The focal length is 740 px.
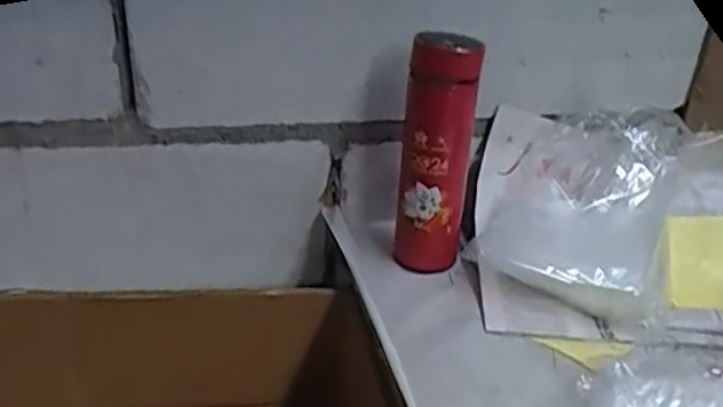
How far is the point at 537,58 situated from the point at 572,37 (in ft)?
0.157

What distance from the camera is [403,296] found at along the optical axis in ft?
2.348

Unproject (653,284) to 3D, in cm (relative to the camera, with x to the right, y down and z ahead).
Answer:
(27.3, 7.5, 68.7)

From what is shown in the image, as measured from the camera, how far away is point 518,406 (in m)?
0.579

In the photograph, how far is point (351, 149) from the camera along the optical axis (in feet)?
2.713

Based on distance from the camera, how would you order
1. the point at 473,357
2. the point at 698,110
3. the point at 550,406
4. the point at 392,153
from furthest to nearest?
1. the point at 698,110
2. the point at 392,153
3. the point at 473,357
4. the point at 550,406

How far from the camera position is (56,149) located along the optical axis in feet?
2.275

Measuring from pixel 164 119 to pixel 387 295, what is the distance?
29.5 centimetres

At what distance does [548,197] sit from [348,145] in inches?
9.11

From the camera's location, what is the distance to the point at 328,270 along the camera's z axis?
900mm

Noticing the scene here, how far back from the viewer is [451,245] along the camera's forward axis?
765 millimetres

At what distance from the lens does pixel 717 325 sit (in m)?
0.700

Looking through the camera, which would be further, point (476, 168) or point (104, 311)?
point (476, 168)

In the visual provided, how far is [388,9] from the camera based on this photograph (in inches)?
37.91

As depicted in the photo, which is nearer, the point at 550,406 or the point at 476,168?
the point at 550,406

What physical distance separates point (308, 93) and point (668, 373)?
1.700ft

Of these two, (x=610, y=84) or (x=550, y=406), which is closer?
(x=550, y=406)

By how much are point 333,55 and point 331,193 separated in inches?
6.82

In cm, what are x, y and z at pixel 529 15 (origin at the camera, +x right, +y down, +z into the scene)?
(18.0, -20.2, 79.0)

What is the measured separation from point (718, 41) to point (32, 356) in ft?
2.694

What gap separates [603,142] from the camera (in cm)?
82.0

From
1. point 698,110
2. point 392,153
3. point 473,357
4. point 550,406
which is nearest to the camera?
point 550,406

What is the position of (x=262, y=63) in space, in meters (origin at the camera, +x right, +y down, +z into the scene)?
(-0.098, -0.139, 0.729)
